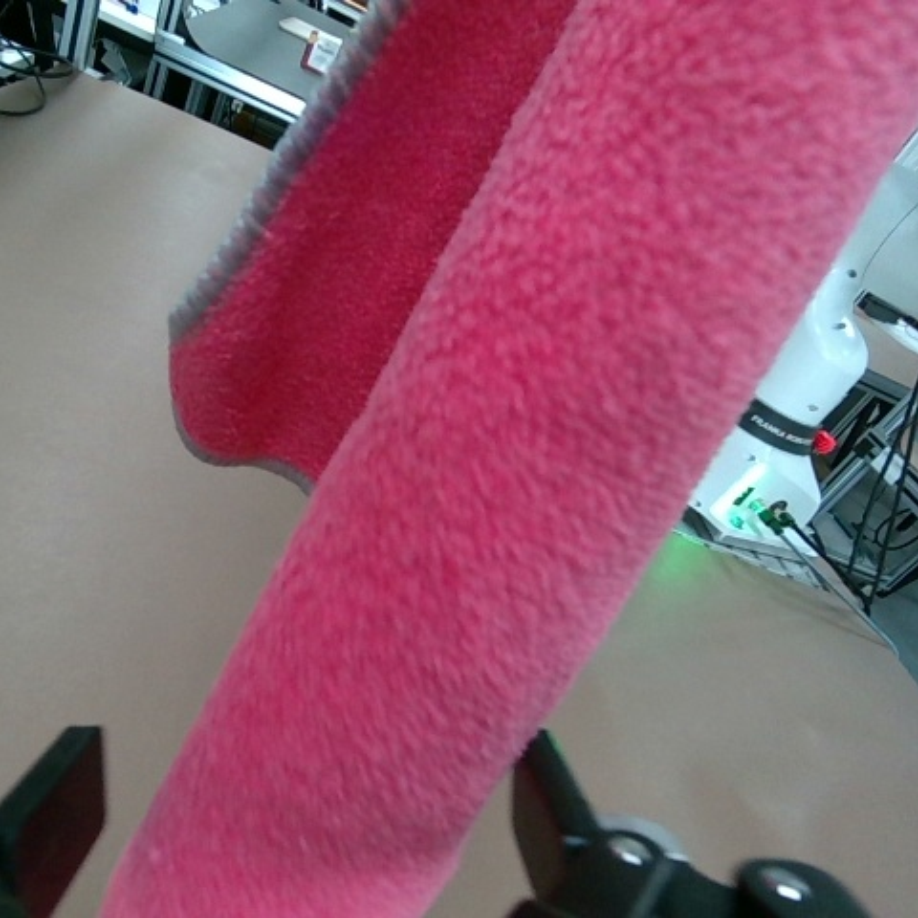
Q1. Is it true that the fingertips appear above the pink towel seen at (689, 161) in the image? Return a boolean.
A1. false

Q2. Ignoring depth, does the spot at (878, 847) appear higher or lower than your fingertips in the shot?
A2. lower

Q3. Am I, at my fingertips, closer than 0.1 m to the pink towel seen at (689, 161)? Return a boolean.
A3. false

